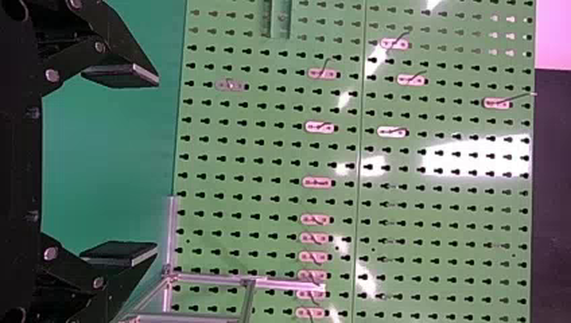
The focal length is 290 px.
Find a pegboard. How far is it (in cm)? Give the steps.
Location: (338, 89)
Edge pixels: (178, 159), (529, 161)
Apparent size = √((529 - 178)² + (161 - 159)²) = 351 px
True size ≈ 98.5 cm
Distance = focal length · true size / apparent size = 290 · 98.5 / 351 = 81.4 cm
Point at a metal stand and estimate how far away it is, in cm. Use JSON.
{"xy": [292, 284], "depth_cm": 75.7}
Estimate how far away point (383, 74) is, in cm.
81.0
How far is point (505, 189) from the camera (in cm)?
81.0
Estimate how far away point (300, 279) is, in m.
0.78
